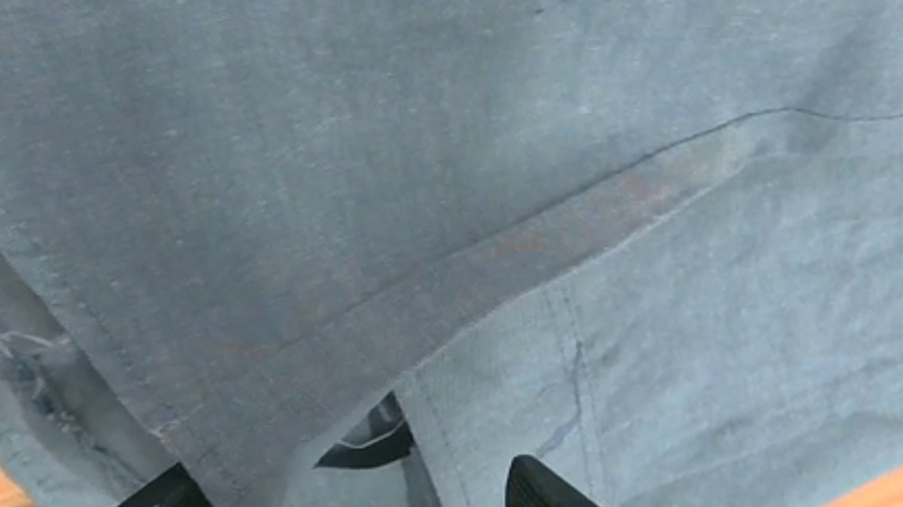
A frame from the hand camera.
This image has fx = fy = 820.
1. Where does the grey cloth at column 614, row 160 sit laterally compared with the fingertips? A rough figure will do.
5 centimetres to the right
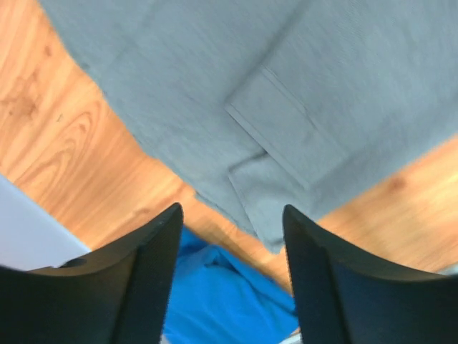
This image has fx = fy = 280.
2. Where does the grey cloth at column 275, row 103 sit laterally compared with the fingertips? A rough figure will do.
4 centimetres to the right
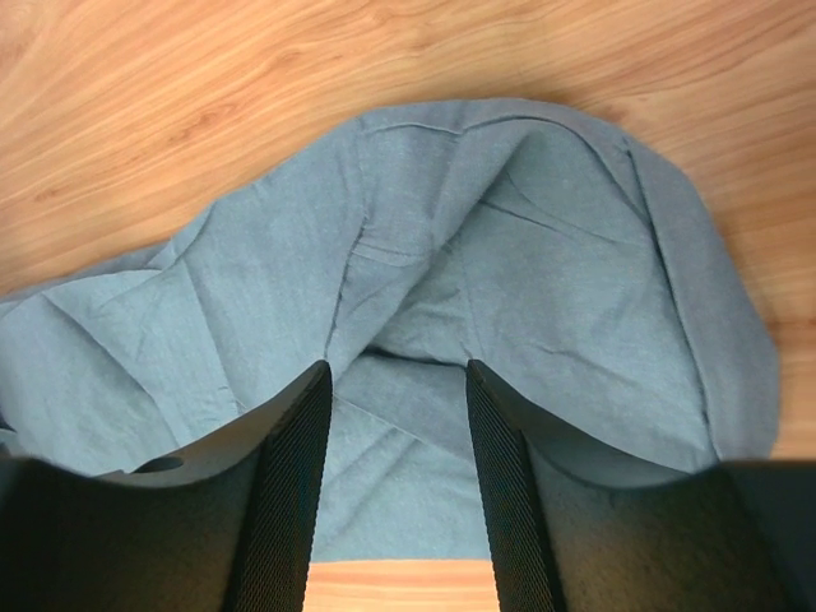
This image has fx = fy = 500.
3. Where does the grey garment at column 511, row 235 sit laterally compared with the fingertips? A rough figure will do.
5 centimetres to the right
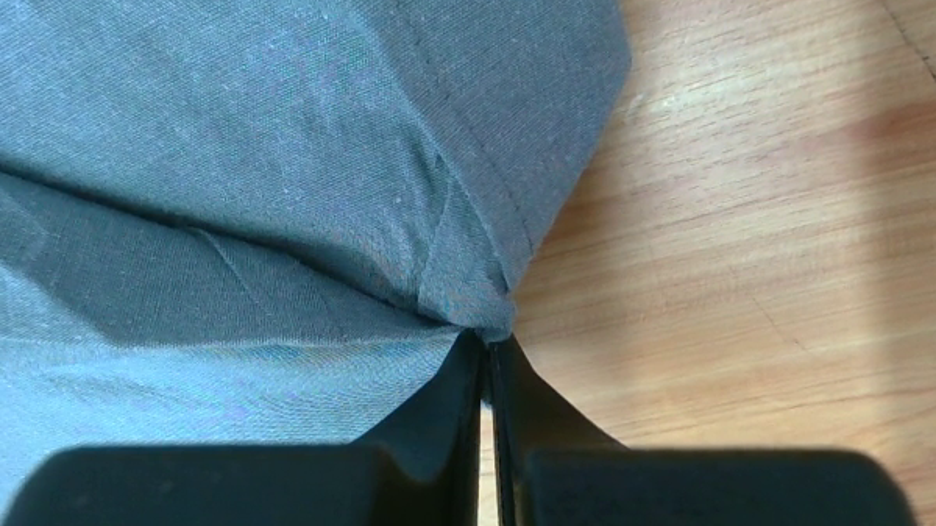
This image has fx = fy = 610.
4. Where does the grey cloth at column 303, row 116 sit laterally compared with the fingertips? A rough figure will do.
4 centimetres to the left
